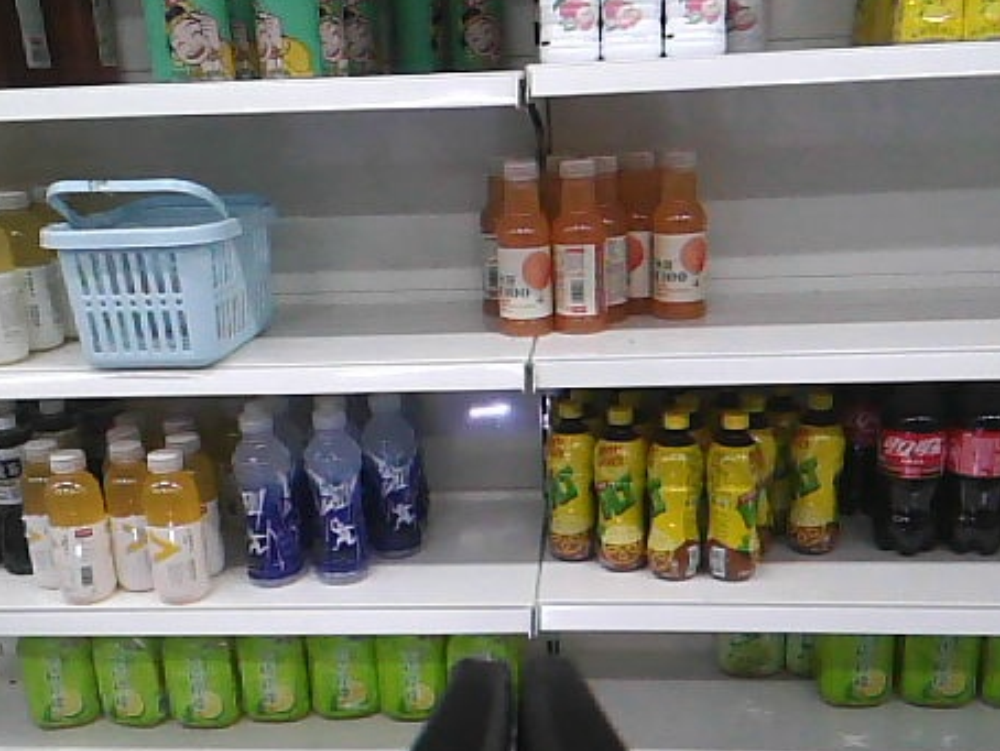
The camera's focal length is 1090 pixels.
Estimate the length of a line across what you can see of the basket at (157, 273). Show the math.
Real size ≈ 25.0 cm
Opposite edges: (62, 273), (269, 273)
Apparent size = 269 − 62 = 207 px
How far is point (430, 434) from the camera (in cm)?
158.7
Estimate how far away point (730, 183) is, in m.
1.437
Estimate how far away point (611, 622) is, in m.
1.145
